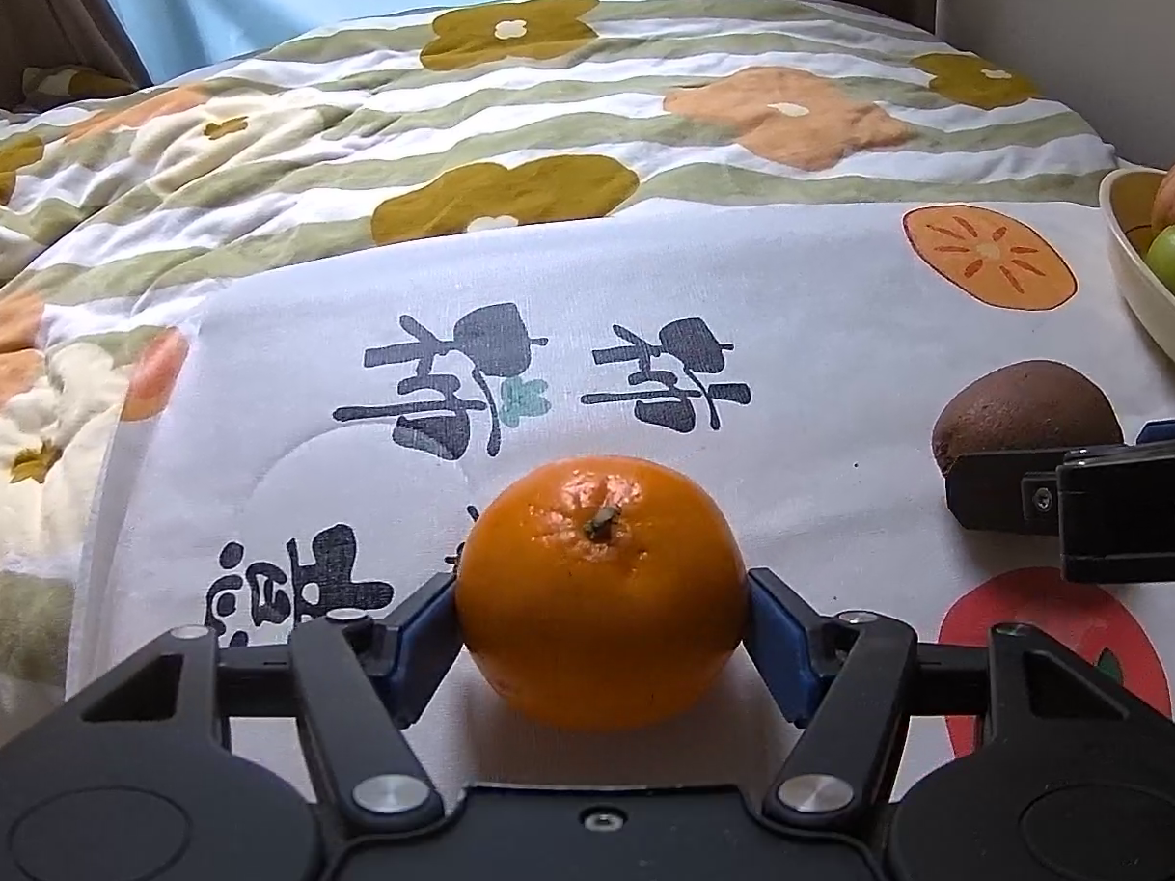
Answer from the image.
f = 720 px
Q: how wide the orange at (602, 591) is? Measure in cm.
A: 5.5 cm or so.
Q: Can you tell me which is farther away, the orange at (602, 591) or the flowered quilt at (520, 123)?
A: The flowered quilt, by depth.
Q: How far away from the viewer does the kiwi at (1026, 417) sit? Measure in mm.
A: 175 mm, roughly.
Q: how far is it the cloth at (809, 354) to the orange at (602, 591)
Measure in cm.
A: That's roughly 14.6 cm.
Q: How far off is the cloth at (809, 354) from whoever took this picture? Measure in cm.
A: Around 23.9 cm.
